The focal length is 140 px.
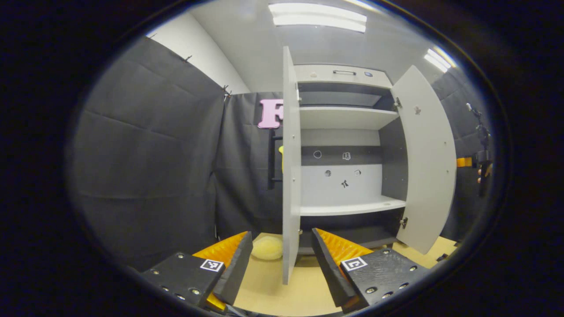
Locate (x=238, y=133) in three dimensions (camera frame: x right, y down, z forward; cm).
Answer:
(-35.4, -25.7, 110.4)

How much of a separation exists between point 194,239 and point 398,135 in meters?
1.370

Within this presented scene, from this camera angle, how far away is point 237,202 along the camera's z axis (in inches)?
38.40

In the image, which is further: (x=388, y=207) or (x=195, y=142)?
(x=195, y=142)

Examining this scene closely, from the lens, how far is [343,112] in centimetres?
55.2

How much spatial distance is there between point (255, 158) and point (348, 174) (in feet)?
2.169

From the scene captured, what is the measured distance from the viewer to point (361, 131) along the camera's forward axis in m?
0.736

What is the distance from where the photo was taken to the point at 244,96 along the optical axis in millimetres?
1219

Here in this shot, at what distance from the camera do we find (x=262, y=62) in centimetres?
204.3

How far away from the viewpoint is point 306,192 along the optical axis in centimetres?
76.4

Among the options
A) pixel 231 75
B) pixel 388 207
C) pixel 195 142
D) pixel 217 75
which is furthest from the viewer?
pixel 231 75

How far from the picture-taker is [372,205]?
48.3 cm

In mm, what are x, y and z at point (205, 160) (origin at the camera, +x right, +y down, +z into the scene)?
(-561, 3, 941)

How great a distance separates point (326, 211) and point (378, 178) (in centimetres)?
48.1

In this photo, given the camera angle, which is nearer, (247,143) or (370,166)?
(370,166)

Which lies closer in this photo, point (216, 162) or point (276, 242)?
point (276, 242)

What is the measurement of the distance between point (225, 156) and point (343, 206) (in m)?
0.918

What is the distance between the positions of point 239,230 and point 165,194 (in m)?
0.640

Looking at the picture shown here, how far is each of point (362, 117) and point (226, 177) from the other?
1.006m

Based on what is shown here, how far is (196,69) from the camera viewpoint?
0.778 metres

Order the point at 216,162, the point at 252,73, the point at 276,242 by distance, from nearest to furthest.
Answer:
the point at 276,242
the point at 216,162
the point at 252,73

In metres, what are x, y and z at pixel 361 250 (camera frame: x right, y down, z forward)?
(0.069, 0.088, 0.082)

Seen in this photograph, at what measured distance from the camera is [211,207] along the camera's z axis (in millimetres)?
907
